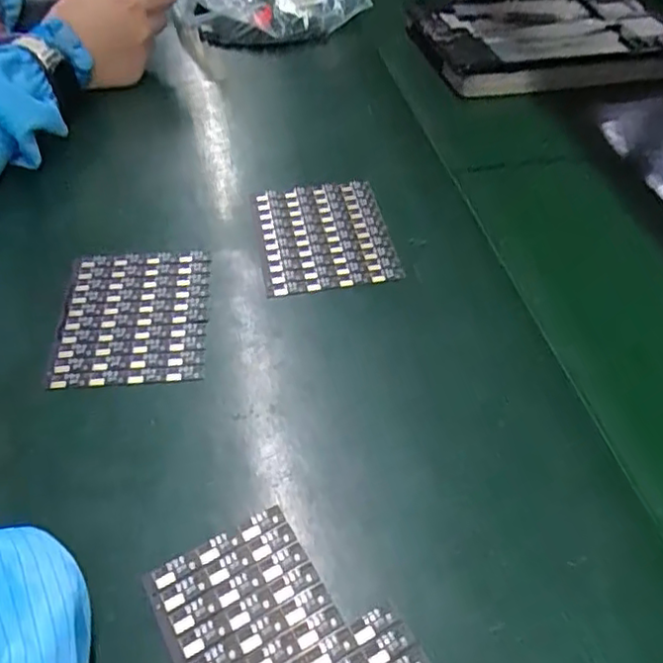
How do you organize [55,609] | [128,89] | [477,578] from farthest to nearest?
[128,89], [477,578], [55,609]

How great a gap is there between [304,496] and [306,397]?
0.183ft

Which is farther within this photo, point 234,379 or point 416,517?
point 234,379

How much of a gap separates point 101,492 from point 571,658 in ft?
0.692

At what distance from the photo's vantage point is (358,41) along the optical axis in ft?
2.118

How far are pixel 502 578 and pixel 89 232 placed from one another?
395 millimetres

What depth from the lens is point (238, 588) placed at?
26.2cm

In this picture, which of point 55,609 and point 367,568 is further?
point 367,568

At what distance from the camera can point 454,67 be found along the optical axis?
1.850ft

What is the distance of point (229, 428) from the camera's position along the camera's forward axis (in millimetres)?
309

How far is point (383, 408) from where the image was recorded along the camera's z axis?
12.63 inches

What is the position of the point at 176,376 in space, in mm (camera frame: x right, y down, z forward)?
(-82, 24, 335)

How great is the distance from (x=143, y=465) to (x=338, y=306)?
0.464 ft

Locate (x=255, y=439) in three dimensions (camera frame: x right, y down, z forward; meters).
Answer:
(-0.037, 0.052, 0.305)

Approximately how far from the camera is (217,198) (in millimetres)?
434

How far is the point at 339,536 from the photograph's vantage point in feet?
0.919

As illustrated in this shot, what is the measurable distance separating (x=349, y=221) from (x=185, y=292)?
0.121 metres

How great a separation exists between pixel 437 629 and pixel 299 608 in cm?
5.6

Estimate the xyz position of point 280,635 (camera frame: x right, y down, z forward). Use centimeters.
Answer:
(-2.0, 12.1, 25.1)

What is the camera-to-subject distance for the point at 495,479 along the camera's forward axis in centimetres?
30.1

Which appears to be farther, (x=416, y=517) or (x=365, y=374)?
(x=365, y=374)

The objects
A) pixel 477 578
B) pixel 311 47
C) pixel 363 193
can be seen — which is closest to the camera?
pixel 477 578

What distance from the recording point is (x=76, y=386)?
33.2 cm
